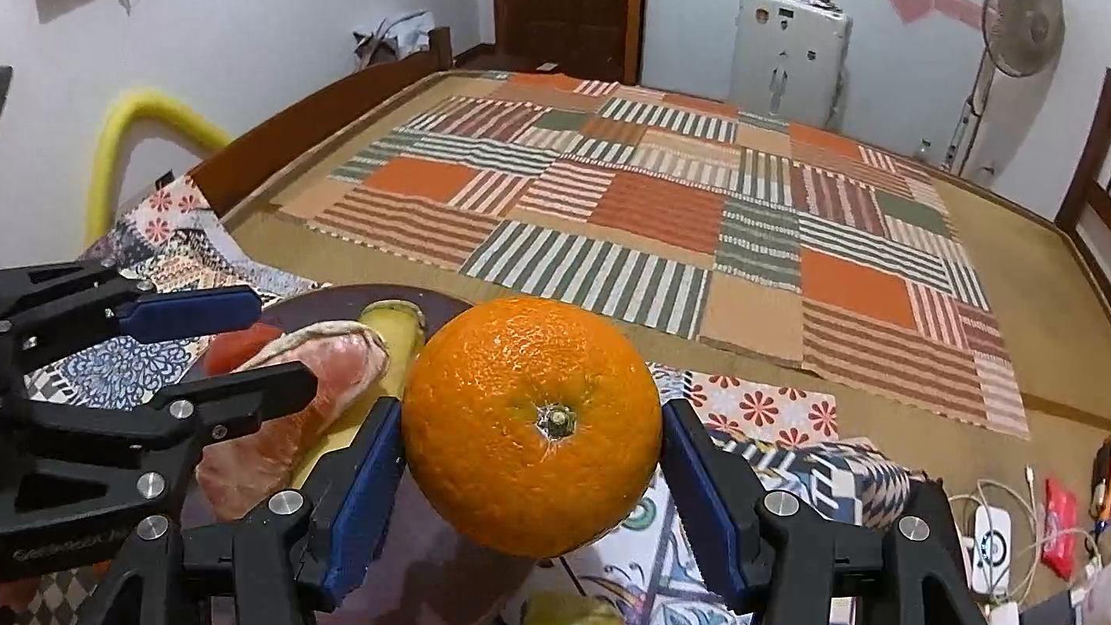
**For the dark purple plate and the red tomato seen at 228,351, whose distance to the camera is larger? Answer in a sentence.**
That's the red tomato.

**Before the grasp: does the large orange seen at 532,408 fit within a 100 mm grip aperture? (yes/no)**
Yes.

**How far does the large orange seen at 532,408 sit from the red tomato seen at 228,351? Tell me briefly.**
~150 mm

